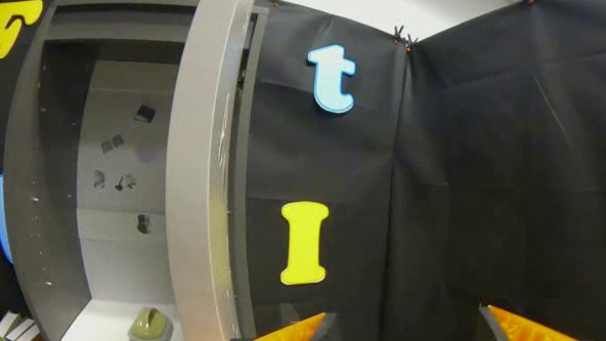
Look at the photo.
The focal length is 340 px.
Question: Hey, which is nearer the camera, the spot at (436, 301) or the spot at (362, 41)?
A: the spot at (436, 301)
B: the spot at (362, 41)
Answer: A: the spot at (436, 301)

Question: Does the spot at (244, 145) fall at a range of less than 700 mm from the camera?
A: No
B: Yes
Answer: B: Yes

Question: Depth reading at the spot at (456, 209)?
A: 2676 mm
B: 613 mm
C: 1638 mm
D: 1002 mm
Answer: D: 1002 mm

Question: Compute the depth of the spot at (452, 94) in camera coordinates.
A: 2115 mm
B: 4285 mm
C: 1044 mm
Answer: C: 1044 mm

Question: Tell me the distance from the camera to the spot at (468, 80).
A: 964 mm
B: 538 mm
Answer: A: 964 mm

